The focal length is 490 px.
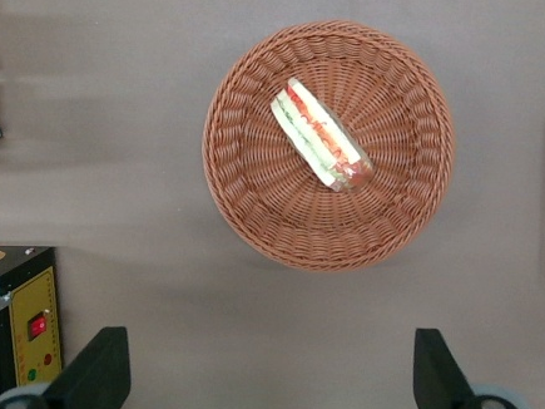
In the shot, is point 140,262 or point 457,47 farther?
point 140,262

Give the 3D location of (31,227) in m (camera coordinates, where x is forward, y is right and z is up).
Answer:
(0.675, -0.319, -0.030)

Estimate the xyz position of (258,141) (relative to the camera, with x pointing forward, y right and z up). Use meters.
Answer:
(0.610, -0.016, 0.080)

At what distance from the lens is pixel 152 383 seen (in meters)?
0.708

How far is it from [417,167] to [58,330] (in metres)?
0.528

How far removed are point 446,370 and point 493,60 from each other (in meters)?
0.555

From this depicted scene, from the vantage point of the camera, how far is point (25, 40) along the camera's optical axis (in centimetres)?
62.3

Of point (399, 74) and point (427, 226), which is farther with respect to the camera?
point (427, 226)

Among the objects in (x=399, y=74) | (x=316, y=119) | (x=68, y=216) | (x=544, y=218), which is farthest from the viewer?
(x=68, y=216)

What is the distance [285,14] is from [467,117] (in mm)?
262

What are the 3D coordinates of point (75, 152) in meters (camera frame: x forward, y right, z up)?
(0.648, -0.254, 0.068)

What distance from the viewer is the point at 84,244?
0.673 metres

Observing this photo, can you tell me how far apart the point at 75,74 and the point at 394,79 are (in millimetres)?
398

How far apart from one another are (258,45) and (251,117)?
9.3 centimetres

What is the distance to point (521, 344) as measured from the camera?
25.51 inches

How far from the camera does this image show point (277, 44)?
21.27 inches

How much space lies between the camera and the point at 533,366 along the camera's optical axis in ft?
2.142

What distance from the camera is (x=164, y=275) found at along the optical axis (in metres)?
0.673

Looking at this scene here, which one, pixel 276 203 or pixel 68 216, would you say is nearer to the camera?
pixel 276 203

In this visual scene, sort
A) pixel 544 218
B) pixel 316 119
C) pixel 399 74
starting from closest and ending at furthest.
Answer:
pixel 316 119 < pixel 399 74 < pixel 544 218

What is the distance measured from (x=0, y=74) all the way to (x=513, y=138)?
657 millimetres

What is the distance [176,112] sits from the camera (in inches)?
24.58

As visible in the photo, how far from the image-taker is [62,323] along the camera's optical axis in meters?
0.700
